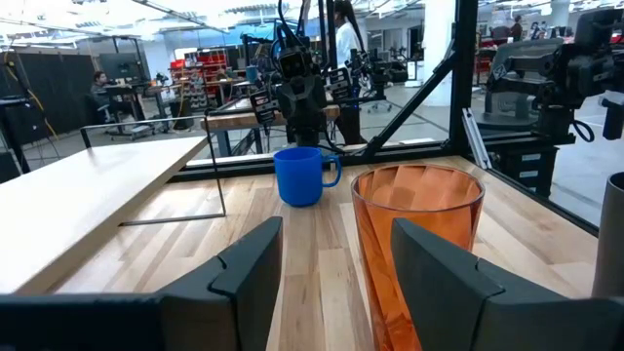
Along the approach axis only, how far from the fingertips to the blue mug at (297, 161)? Tell me briefly.
Still 42.5 cm.

teleop check: sideways distance from claw to the blue mug at (297, 161)? Tell me briefly.
Roughly 4.0 cm to the left for the blue mug at (297, 161).

